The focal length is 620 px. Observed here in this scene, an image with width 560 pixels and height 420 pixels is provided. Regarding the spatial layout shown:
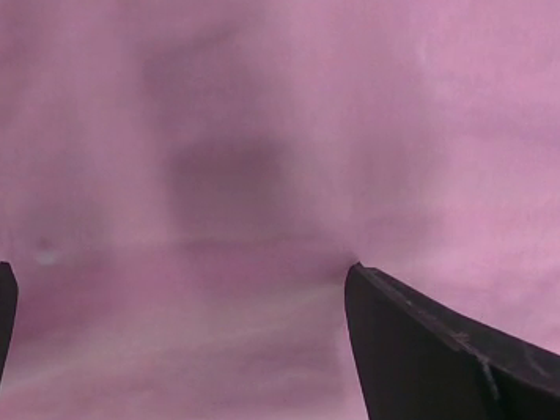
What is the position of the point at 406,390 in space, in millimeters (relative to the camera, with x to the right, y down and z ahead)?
(22, 33, 115)

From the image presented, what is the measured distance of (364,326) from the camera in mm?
141

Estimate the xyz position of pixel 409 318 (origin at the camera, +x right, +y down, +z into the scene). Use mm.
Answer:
(23, 19, 113)

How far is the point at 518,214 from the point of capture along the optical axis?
0.552 feet

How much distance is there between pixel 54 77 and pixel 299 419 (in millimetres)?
111

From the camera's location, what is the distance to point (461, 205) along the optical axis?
16.5 cm

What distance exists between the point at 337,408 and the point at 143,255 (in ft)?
0.223

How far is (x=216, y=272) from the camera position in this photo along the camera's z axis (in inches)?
6.27

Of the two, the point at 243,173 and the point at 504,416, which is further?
the point at 243,173

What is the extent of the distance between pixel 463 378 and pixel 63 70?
109mm

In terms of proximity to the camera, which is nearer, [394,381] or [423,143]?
[394,381]

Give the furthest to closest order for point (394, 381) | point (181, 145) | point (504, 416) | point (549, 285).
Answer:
point (549, 285) > point (181, 145) > point (394, 381) > point (504, 416)

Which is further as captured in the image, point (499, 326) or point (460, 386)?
point (499, 326)

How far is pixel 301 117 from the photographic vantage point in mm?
154

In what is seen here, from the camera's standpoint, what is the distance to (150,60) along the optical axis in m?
0.146

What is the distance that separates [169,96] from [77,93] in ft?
0.073

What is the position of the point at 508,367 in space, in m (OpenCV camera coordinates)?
(0.031, 0.022, 0.090)

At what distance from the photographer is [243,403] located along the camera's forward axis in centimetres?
16.8

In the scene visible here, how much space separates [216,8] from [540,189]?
0.309ft

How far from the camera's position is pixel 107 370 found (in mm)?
161

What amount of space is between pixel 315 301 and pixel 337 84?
0.056m

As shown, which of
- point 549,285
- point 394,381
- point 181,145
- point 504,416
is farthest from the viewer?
point 549,285

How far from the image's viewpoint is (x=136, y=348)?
0.160 m
